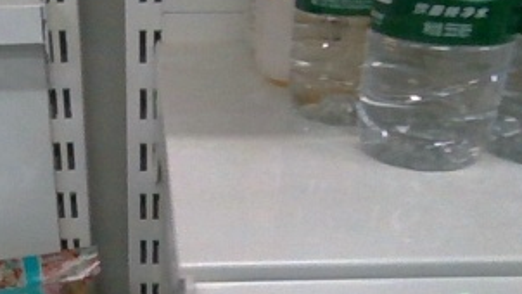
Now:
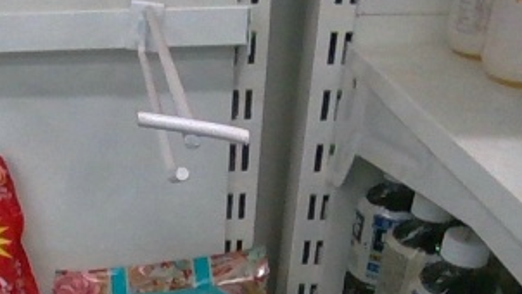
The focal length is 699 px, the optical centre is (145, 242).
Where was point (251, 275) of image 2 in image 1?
[82, 274]
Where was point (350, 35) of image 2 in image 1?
[158, 33]
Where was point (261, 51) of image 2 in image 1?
[74, 49]
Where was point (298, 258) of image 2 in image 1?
[136, 257]
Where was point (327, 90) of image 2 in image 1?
[143, 89]
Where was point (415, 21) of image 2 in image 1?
[223, 20]
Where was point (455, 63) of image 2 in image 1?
[245, 62]
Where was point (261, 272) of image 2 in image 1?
[91, 271]
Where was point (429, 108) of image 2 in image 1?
[174, 107]
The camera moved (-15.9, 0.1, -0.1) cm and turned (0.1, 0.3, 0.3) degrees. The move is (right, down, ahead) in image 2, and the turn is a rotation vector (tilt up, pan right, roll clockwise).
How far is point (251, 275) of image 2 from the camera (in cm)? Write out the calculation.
Same point in image 1: (82, 274)
Lens distortion: small
Without the rotation = (82, 274) rotated by (-0.1, -0.3, -0.3) degrees = (78, 276)
Shift in x = 78 − 251 = -173 px
Pixels from centre = 78 − 145 = -67 px
Depth = (focal length × move right − pixels from centre × move ahead) ÷ shift = (699 × (-15.9) − (-67) × (-0.1)) ÷ (-173) = (-11114.1 − 6.7) ÷ (-173) = -11120.8 ÷ (-173) = 64.3 cm
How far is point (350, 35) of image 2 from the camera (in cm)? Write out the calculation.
Same point in image 1: (158, 33)
Lens distortion: small
Without the rotation = (158, 33) rotated by (-0.1, -0.3, -0.3) degrees = (153, 34)
Shift in x = 153 − 350 = -197 px
Pixels from centre = 153 − 145 = 8 px
Depth = (focal length × move right − pixels from centre × move ahead) ÷ shift = (699 × (-15.9) − 8 × (-0.1)) ÷ (-197) = (-11114.1 − (-0.8)) ÷ (-197) = -11113.3 ÷ (-197) = 56.4 cm
